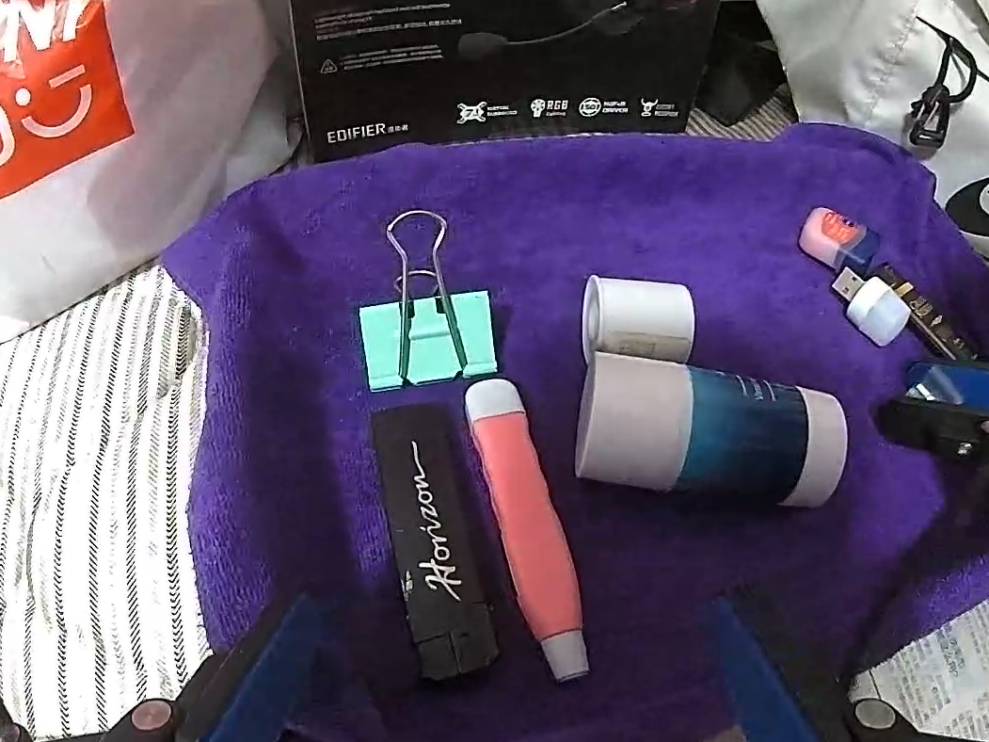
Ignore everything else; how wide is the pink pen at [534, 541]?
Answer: approximately 0.6 inches
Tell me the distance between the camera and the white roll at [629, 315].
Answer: approximately 6.7 inches
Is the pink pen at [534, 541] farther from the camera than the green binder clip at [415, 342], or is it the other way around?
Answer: the green binder clip
